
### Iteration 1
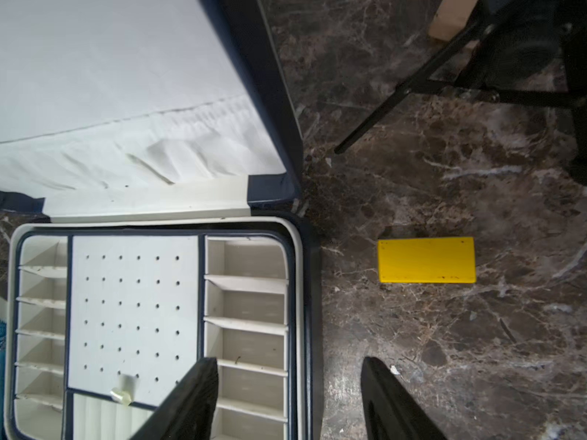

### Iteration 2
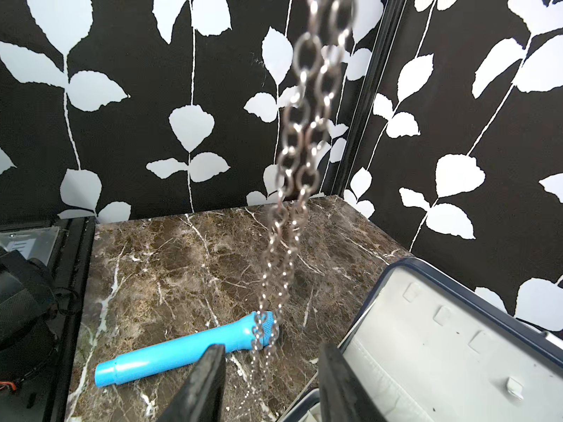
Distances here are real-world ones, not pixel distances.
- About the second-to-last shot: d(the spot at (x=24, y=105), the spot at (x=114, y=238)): 3.5 inches.
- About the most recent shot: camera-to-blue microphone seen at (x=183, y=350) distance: 11.8 inches.
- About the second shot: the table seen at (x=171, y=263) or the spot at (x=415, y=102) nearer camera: The table seen at (x=171, y=263).
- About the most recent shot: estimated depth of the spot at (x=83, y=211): 20.3 inches.
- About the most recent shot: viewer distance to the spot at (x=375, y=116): 28.2 inches.
